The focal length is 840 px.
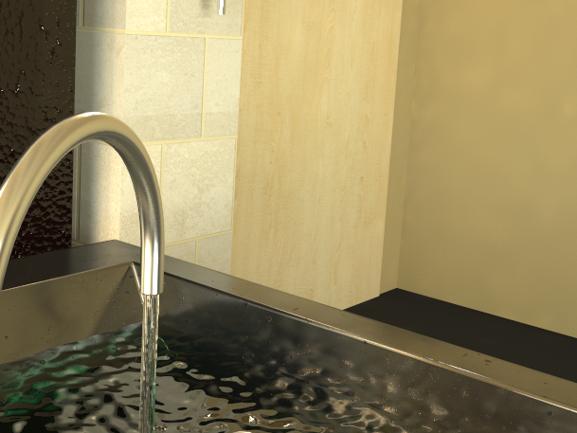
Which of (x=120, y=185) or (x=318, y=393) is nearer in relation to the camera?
(x=318, y=393)

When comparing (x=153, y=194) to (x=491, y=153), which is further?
(x=491, y=153)

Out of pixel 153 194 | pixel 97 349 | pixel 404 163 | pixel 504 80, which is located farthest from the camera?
pixel 404 163

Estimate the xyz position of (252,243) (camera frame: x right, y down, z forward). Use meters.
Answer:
(-0.14, 0.10, 3.33)

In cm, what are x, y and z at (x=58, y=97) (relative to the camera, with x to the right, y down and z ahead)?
(-58, -30, 215)

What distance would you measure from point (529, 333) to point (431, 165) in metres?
0.92

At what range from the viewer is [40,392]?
1.47 m

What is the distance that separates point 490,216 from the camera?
390 centimetres

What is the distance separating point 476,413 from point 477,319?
2611 millimetres

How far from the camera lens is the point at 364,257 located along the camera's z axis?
3987 mm

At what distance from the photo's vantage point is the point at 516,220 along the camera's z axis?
382 cm

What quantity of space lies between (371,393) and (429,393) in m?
0.12

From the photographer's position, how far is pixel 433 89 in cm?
400

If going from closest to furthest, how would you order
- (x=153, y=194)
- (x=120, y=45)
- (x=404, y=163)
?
(x=153, y=194) < (x=120, y=45) < (x=404, y=163)

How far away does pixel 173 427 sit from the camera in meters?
1.37

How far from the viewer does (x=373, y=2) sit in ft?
12.0

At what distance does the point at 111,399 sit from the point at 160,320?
1.22 ft

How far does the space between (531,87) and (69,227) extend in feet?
7.46

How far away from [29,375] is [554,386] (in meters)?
0.90

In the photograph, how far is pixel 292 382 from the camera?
61.6 inches

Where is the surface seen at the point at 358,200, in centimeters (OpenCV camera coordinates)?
(32, -7, 386)

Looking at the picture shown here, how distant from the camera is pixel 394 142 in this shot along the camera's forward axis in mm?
4030

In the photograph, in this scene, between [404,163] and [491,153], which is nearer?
[491,153]
